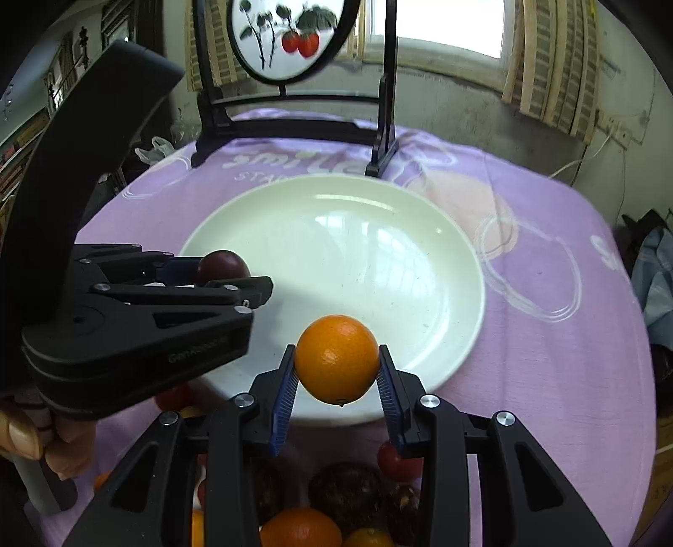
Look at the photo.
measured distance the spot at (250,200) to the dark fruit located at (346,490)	10.6 in.
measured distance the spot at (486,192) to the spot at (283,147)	13.2 in.
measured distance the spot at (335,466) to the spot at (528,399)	5.9 in.
